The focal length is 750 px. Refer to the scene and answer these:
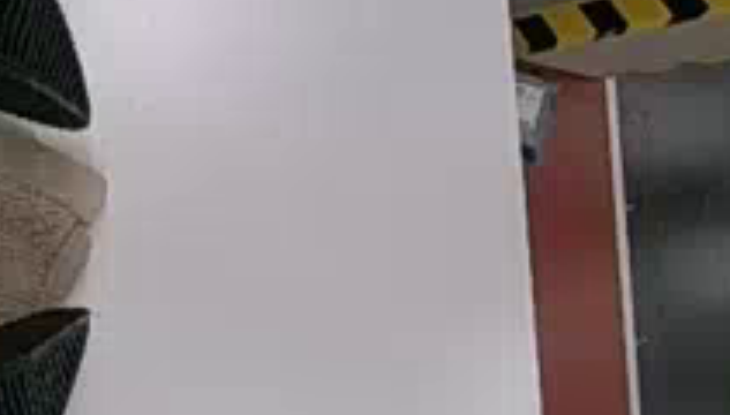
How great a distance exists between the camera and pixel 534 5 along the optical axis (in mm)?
2019

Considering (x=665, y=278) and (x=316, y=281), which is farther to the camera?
(x=665, y=278)

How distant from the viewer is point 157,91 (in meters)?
0.237

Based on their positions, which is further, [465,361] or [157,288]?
[465,361]

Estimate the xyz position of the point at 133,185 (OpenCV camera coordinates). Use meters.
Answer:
(-0.071, -0.007, 0.228)

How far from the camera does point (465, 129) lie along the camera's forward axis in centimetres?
37.2

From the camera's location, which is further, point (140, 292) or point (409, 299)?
point (409, 299)

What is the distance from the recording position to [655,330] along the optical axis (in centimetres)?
317.1

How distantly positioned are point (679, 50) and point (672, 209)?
4.491ft

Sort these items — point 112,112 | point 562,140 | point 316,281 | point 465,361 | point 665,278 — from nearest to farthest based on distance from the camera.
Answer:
1. point 112,112
2. point 316,281
3. point 465,361
4. point 562,140
5. point 665,278

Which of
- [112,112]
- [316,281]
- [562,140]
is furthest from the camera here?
[562,140]

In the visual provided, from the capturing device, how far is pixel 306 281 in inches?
11.14

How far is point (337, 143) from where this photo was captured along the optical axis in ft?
0.987

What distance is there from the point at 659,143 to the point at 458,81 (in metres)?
3.254

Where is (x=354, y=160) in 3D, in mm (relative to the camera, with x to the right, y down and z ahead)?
(-4, -19, 308)

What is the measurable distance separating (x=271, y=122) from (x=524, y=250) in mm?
189

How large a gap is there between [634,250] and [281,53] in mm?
2987

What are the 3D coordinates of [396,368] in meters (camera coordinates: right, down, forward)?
(0.013, 0.069, 0.321)

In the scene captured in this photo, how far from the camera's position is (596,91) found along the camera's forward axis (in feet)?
9.221

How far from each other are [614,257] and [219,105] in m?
2.798

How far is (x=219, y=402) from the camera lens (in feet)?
0.817

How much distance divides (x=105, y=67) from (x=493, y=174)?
0.729ft

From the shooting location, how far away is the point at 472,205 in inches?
14.73
